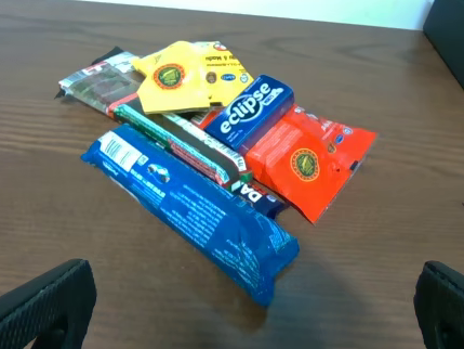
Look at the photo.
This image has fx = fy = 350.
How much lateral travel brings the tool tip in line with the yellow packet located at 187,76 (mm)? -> Centering the tool tip on the yellow packet located at 187,76 calls for a sideways translation of 57 millimetres left.
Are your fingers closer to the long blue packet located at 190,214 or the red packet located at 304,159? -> Looking at the long blue packet located at 190,214 and the red packet located at 304,159, the one closer to the robot's fingers is the long blue packet.
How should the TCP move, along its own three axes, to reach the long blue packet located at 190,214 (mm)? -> The hand-frame displacement from the fingertips to the long blue packet located at 190,214 is 41 millimetres left, 68 millimetres down and 124 millimetres forward.
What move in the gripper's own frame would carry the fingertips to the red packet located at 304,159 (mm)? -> In the tool frame, the offset from the fingertips to the red packet located at 304,159 is 43 millimetres right, 62 millimetres down and 192 millimetres forward.
